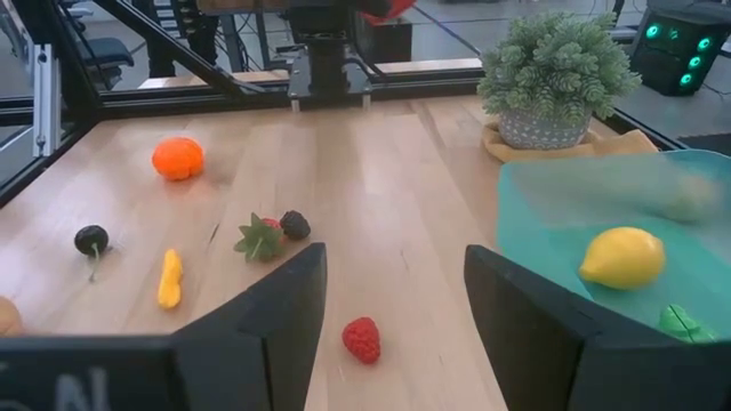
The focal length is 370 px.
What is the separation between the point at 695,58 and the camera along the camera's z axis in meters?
2.771

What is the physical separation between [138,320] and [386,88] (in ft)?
1.487

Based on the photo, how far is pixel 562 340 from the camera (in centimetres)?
6.3

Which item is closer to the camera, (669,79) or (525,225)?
(525,225)

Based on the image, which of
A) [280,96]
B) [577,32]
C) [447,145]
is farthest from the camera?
[280,96]

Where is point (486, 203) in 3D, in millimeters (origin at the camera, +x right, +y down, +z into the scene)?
(119, 0, 362)

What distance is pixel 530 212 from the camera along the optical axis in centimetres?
24.6

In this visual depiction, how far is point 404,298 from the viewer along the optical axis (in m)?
0.273

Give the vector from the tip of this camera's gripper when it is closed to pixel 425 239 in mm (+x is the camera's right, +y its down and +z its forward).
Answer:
(43, 13, 216)

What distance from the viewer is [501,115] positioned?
0.406 m

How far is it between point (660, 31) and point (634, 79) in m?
3.552

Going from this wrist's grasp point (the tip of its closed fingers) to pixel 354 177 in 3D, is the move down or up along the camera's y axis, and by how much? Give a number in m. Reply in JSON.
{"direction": "up", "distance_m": 0.047}

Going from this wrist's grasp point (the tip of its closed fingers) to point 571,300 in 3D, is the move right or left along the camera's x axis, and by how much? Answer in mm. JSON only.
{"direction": "right", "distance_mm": 30}

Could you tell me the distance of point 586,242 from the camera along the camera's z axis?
1.034ft

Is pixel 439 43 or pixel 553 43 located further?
pixel 439 43

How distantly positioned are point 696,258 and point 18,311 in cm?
52.6

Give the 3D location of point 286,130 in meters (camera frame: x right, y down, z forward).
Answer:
(-0.108, -0.100, 0.506)

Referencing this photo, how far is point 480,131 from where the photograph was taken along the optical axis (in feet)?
1.597

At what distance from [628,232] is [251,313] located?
0.933 ft

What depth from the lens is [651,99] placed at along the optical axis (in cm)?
284.2

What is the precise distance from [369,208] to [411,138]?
0.156m

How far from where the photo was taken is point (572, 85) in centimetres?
33.5

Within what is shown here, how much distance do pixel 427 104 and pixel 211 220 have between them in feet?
1.199

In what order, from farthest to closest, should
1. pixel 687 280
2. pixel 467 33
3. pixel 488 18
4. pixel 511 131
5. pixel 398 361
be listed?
pixel 488 18
pixel 467 33
pixel 511 131
pixel 687 280
pixel 398 361

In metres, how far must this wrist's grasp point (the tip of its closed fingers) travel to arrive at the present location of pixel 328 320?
0.167

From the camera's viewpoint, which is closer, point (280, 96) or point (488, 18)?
point (280, 96)

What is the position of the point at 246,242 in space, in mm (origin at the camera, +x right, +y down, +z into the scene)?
(-95, 31, 297)
